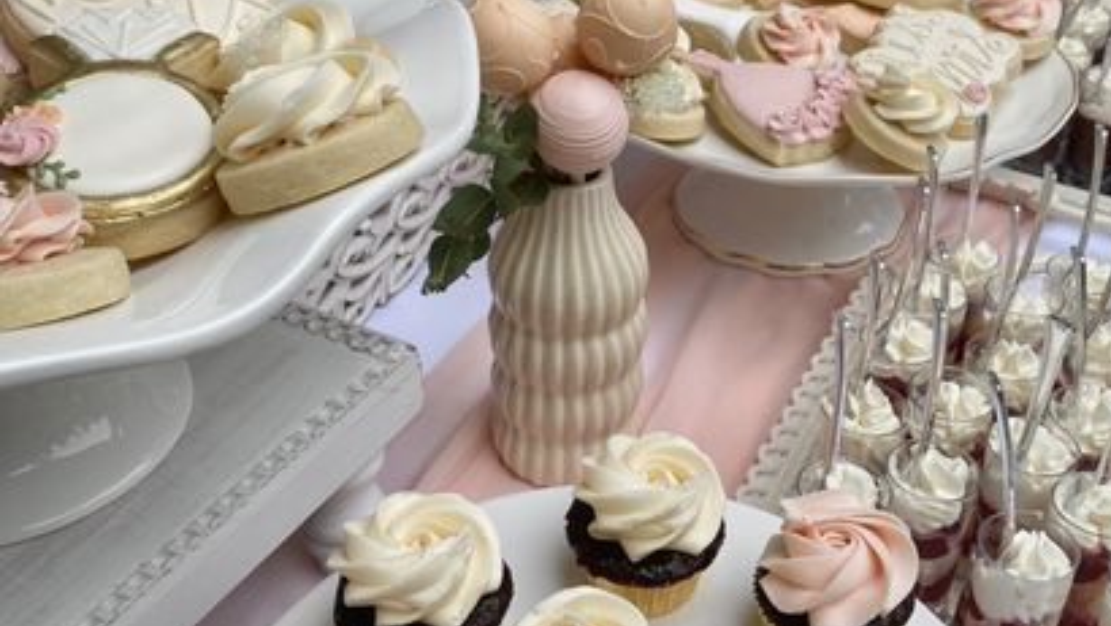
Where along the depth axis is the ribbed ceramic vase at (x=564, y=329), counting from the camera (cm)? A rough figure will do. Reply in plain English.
Approximately 95 cm.

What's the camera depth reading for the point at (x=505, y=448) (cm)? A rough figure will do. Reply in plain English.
Roughly 100 cm.

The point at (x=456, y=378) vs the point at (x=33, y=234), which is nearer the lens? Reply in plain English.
Pretty sure it's the point at (x=33, y=234).

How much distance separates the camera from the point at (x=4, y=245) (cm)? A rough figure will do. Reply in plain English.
Looks like 75 cm.

